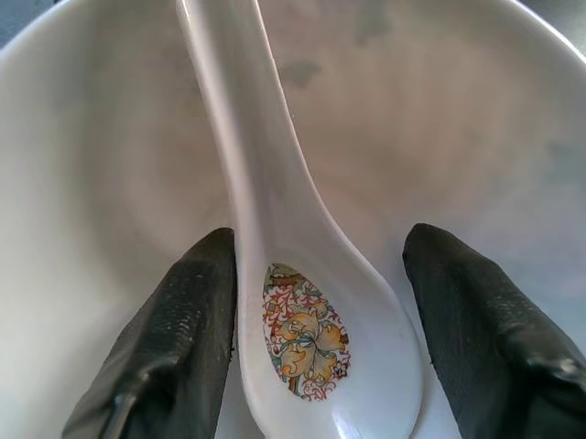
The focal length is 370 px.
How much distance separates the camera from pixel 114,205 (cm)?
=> Looks like 10.2cm.
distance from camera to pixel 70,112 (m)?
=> Roughly 0.085m from the viewpoint.
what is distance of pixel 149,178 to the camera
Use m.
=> About 0.104m from the camera.
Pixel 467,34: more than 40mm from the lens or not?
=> Yep
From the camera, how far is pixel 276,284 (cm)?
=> Looks like 11.2cm.
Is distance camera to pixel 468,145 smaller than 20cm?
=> Yep
